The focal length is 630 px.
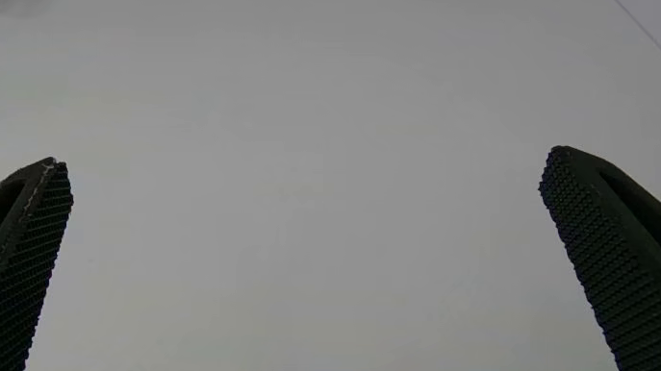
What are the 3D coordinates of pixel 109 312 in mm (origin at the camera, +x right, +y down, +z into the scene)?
(-100, 57, 271)

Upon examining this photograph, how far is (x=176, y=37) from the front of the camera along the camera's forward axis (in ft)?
1.503

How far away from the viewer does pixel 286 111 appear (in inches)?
15.59

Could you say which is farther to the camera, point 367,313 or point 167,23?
point 167,23

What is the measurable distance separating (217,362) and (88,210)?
4.60 inches

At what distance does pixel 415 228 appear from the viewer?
327mm

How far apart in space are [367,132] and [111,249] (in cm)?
16.8

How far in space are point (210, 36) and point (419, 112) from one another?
168 mm

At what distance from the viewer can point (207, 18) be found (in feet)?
1.582

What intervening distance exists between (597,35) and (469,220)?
24.7 cm

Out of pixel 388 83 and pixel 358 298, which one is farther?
pixel 388 83

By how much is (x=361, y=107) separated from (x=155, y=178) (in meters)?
0.140

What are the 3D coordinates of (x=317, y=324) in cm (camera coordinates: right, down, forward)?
(-0.7, 6.1, 27.7)

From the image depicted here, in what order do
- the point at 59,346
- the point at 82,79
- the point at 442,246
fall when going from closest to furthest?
the point at 59,346, the point at 442,246, the point at 82,79

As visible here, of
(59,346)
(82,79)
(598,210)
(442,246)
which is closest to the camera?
(598,210)

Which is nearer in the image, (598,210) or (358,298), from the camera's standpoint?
(598,210)

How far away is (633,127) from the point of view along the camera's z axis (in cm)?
41.1

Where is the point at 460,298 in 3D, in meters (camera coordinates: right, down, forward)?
(0.058, 0.052, 0.296)

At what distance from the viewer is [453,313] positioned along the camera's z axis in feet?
0.948

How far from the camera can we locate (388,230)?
0.324m

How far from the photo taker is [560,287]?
30.6 cm

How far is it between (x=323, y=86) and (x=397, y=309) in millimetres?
184

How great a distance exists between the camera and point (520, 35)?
1.621 ft
